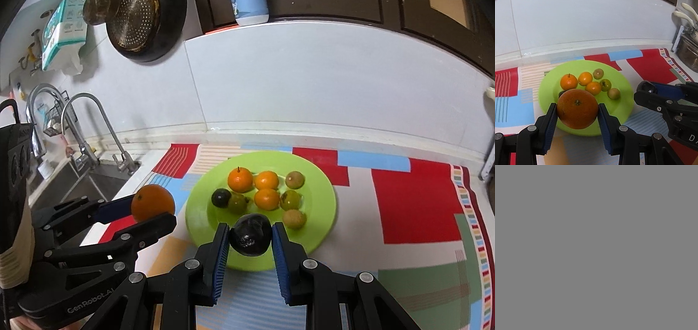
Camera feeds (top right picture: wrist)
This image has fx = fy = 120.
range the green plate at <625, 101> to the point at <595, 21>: 23.5 centimeters
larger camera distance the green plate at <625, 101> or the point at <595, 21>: the point at <595, 21>
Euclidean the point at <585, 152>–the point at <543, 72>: 22.8 centimeters
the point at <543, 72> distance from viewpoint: 29.8 centimeters
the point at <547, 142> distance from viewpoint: 6.8 centimeters
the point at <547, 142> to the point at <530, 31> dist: 29.0 centimeters
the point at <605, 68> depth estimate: 32.9 centimeters
